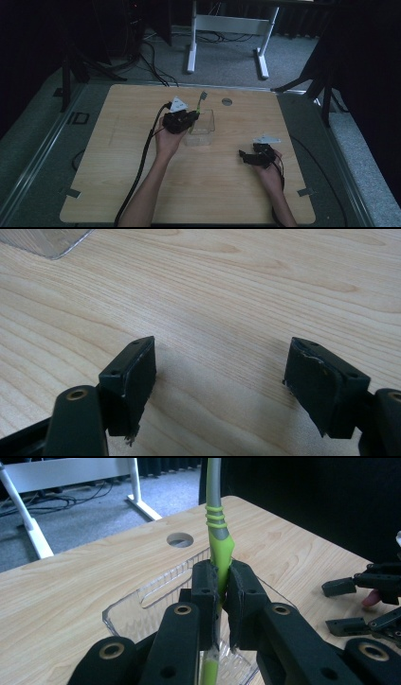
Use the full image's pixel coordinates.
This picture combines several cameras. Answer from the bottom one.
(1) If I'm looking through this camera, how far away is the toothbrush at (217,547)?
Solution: 3.8 in.
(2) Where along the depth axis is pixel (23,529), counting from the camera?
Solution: 53.4 in.
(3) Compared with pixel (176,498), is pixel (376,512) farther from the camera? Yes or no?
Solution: No.
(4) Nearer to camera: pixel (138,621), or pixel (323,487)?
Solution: Pixel (138,621).
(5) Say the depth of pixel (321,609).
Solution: 11.6 in.
